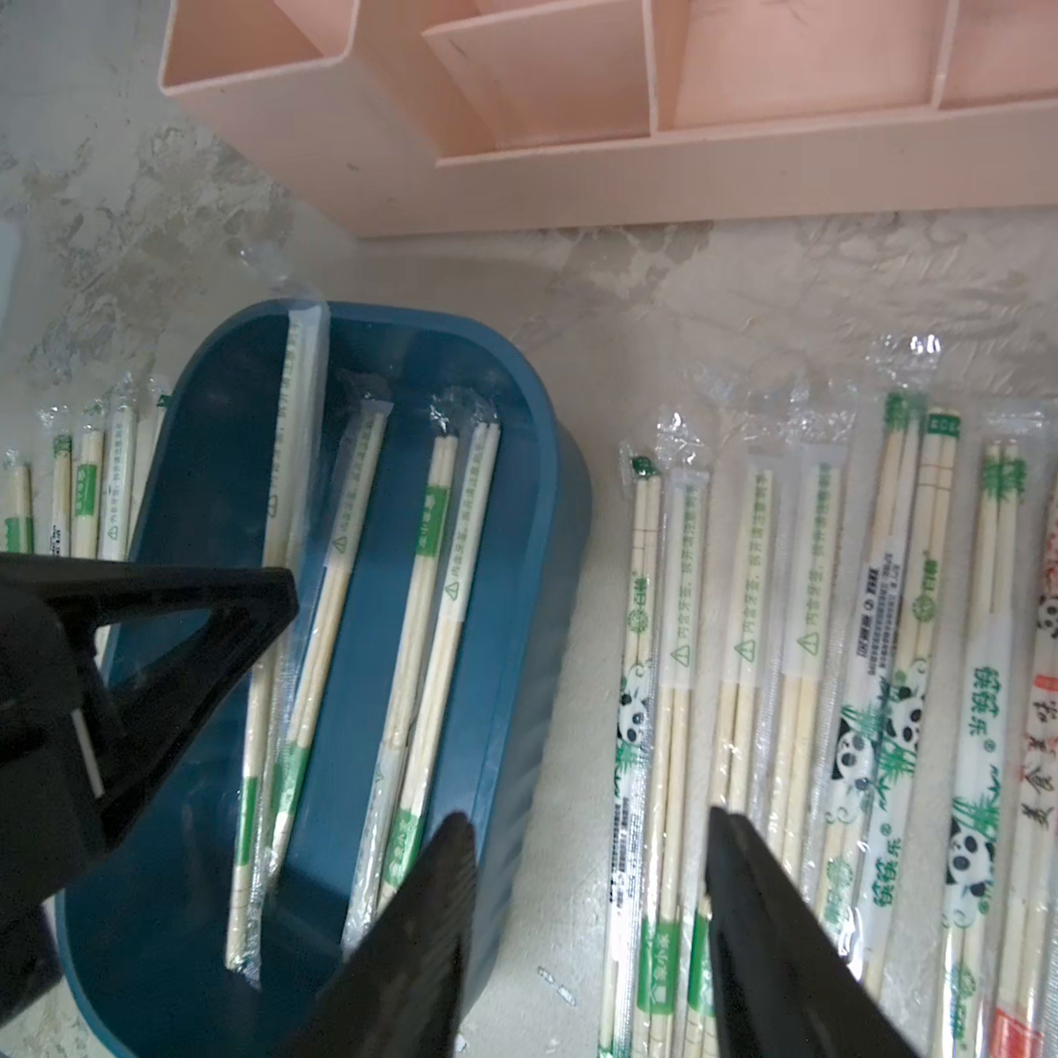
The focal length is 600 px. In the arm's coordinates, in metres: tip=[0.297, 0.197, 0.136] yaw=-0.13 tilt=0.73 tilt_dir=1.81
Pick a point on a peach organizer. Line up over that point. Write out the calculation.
Peach organizer: pixel (430, 115)
Where the gripper would land: (701, 755)
Offset right in the image ≈ -0.079 m
Offset up in the image ≈ 0.202 m
Image right, in the arm's axes = (cos(yaw), sin(yaw)) = (cos(-0.13), sin(-0.13)) = (0.992, -0.130)
Image up, in the arm's axes = (-sin(yaw), cos(yaw)) = (0.130, 0.992)
Move = offset right × image right + offset up × image up = -0.079 × (0.992, -0.130) + 0.202 × (0.130, 0.992) = (-0.052, 0.211) m
Goal = tip + move = (0.297, 0.197) + (-0.052, 0.211) = (0.245, 0.408) m
Distance to move = √((-0.052)² + 0.211²) = 0.217 m
Lined up before the move (within 0.02 m)? 0.217 ≥ 0.02, so no
